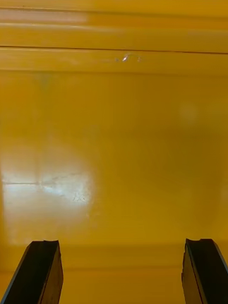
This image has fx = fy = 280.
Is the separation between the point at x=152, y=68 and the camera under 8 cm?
no

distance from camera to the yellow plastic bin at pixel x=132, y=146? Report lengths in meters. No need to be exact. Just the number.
0.28

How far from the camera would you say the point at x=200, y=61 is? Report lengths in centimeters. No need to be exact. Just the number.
18

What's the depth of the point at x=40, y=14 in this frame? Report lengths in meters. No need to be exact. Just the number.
0.22

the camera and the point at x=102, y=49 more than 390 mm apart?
no

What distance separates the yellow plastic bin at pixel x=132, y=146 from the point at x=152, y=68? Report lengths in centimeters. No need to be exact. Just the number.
11

